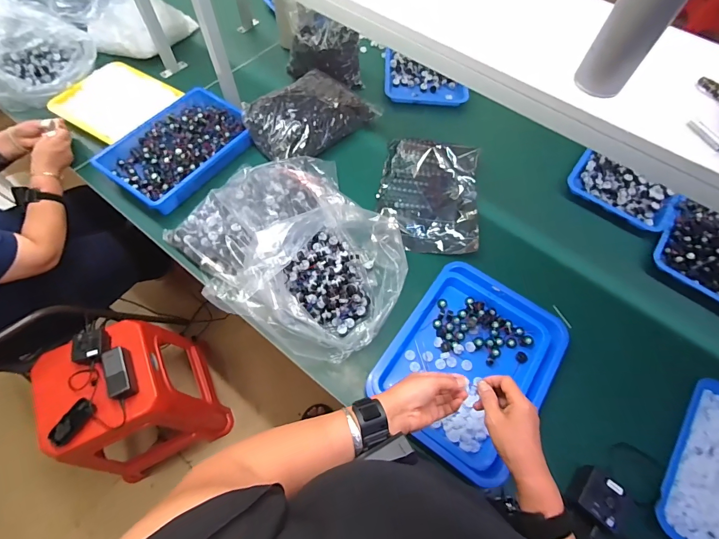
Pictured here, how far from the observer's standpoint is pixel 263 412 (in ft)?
4.514

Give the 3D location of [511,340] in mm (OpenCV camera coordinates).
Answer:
(326, 151, 764)

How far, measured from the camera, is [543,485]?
42.3 centimetres

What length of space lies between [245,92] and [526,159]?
951mm

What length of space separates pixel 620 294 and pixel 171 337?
54.76 inches

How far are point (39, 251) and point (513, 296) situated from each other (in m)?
1.151

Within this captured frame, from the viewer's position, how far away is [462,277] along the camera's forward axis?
2.681 feet

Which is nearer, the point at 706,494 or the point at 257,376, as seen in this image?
the point at 706,494

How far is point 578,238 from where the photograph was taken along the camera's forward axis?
0.946m

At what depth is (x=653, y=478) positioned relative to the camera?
0.645 meters

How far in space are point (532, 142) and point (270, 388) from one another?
3.998 ft

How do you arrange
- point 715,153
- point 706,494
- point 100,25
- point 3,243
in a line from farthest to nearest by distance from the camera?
point 100,25 → point 3,243 → point 706,494 → point 715,153

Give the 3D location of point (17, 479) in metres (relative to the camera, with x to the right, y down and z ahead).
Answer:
(-1.374, 0.846, 1.438)

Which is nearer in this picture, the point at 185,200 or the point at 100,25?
the point at 185,200

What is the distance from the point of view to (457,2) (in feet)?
2.399

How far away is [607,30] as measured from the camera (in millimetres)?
459

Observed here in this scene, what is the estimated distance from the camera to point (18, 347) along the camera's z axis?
40.62 inches

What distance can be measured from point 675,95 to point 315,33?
2.917 ft

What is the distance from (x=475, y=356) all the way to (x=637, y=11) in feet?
1.953

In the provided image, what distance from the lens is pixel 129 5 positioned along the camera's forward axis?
1033mm

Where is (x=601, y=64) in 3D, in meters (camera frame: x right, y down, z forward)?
(0.324, -0.274, 0.479)

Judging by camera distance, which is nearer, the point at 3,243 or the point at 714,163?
the point at 714,163

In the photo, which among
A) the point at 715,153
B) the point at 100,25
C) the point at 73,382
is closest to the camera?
the point at 715,153
